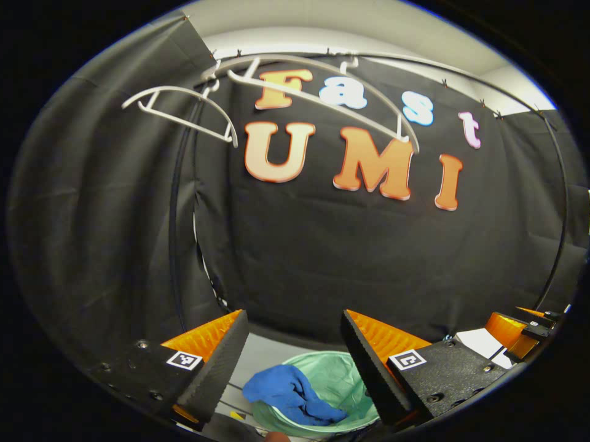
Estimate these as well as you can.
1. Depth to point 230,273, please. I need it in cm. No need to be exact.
101 cm
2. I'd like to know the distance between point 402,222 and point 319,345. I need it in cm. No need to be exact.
93 cm
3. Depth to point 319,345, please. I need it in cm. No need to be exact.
96 cm
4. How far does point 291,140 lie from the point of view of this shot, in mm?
793 mm
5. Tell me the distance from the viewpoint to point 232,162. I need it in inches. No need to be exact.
34 in
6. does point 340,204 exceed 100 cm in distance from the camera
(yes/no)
no
